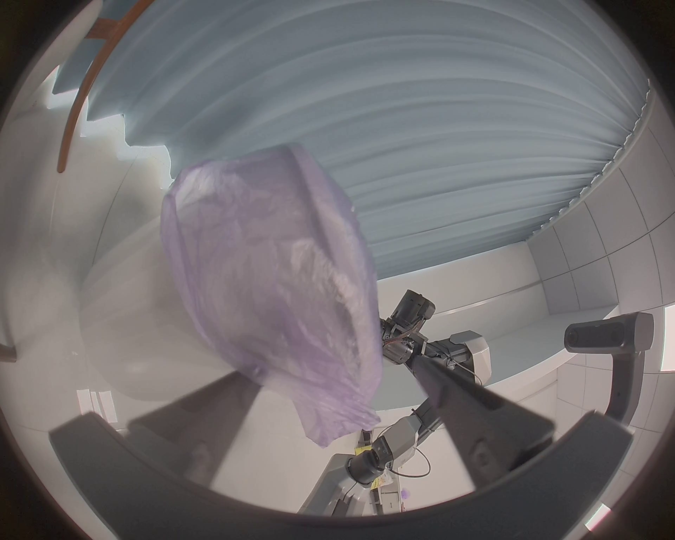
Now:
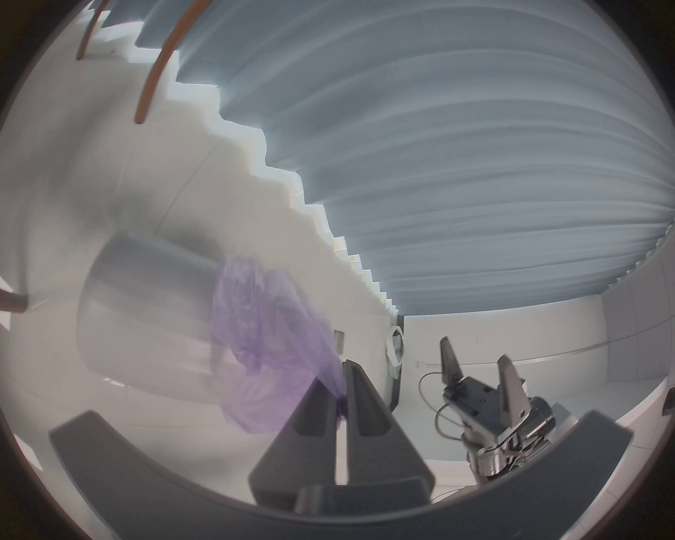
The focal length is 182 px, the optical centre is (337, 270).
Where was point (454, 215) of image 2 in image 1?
[351, 192]
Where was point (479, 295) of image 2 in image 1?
[403, 257]
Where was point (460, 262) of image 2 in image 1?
[373, 231]
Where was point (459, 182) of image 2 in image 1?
[348, 163]
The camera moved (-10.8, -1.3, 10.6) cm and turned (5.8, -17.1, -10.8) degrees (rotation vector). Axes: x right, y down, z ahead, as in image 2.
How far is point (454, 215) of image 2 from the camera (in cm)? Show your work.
Match in image 1: (351, 192)
Lens distortion: too large to triangulate
Depth by eye ~ 59.2 cm
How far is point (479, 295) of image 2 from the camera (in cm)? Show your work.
Match in image 1: (403, 257)
Lens distortion: too large to triangulate
Depth by eye ~ 127.0 cm
